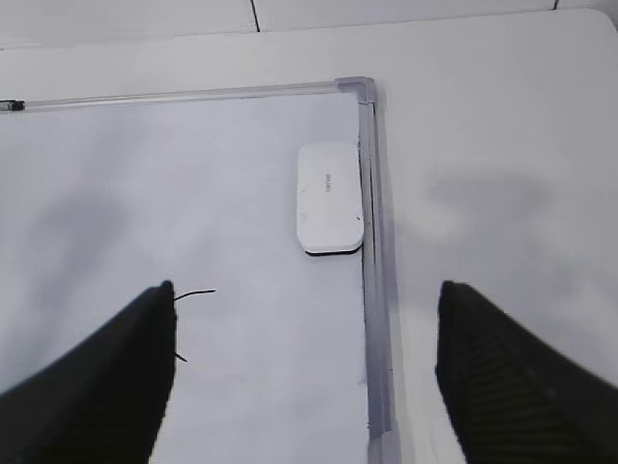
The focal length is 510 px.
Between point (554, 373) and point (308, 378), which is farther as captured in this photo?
point (308, 378)

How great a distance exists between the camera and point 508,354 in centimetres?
8.6

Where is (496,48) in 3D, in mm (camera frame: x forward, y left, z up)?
(623, -232, 228)

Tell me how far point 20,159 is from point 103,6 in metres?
0.246

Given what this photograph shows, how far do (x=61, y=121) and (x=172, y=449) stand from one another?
44.1cm

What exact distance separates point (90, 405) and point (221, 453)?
1.126 ft

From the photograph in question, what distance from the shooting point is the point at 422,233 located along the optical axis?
0.486 metres

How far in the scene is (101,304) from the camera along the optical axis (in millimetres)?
474

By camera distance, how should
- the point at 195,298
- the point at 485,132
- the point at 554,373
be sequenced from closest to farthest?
the point at 554,373 < the point at 195,298 < the point at 485,132

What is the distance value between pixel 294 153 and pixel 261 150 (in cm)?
3.8

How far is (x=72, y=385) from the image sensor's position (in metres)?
0.077

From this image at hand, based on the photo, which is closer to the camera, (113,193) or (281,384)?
(281,384)

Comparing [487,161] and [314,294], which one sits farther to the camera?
[487,161]

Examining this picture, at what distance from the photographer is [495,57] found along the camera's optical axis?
614mm

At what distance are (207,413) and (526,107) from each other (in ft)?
1.486

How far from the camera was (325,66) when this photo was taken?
0.642m

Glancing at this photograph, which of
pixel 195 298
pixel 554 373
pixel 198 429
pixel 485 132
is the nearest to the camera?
pixel 554 373

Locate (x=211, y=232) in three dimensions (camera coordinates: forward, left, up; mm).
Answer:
(507, 98, 0)

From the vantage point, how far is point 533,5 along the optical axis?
0.654 metres

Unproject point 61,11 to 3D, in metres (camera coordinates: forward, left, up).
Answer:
(0.697, 0.343, 0.305)

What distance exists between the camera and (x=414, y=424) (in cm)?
39.5

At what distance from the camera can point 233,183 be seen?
21.36 inches

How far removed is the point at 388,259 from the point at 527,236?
5.12 inches
